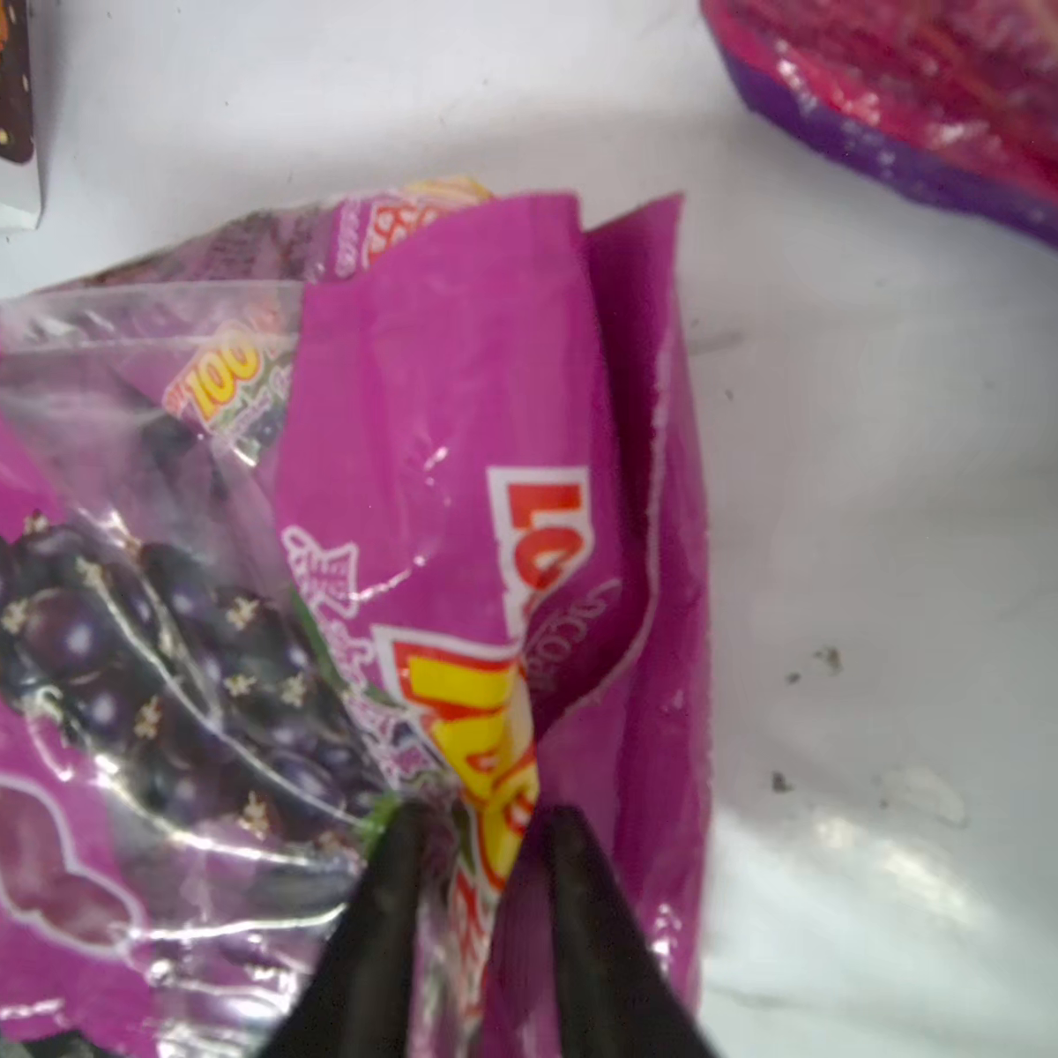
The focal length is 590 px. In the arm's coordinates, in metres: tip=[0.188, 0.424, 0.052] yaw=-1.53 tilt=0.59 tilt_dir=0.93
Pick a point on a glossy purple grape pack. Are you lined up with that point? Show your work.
Glossy purple grape pack: pixel (198, 420)
Where the gripper would land: (473, 838)
Error right in the picture: about -0.035 m
Error up in the picture: about 0.062 m
Picture right, in the arm's axes = (cos(yaw), sin(yaw)) = (cos(-1.53), sin(-1.53)) = (0.041, -0.999)
Picture up, in the arm's axes = (-sin(yaw), cos(yaw)) = (0.999, 0.041)
Move = error right * picture right + error up * picture up = -0.035 * (0.041, -0.999) + 0.062 * (0.999, 0.041) = (0.061, 0.038) m
New position = tip + move = (0.188, 0.424) + (0.061, 0.038) = (0.249, 0.462) m
Distance to move = sqrt(0.061^2 + 0.038^2) = 0.072 m
Lined up (within 0.02 m)? 0.072 >= 0.02, so no
